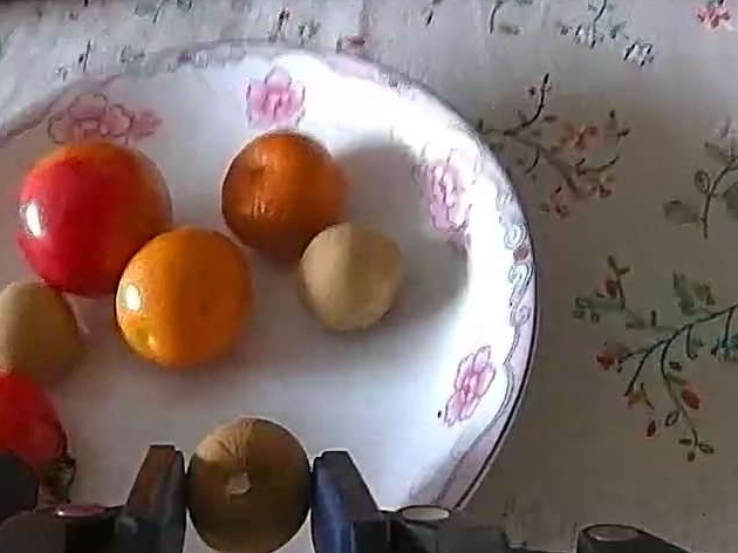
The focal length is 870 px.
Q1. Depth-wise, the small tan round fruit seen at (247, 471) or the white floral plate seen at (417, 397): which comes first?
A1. the small tan round fruit

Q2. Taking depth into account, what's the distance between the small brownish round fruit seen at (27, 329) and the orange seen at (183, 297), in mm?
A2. 45 mm

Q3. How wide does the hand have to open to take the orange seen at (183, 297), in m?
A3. 0.033 m

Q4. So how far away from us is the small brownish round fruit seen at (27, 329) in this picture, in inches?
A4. 8.7 in

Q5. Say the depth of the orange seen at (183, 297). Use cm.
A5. 20.8 cm

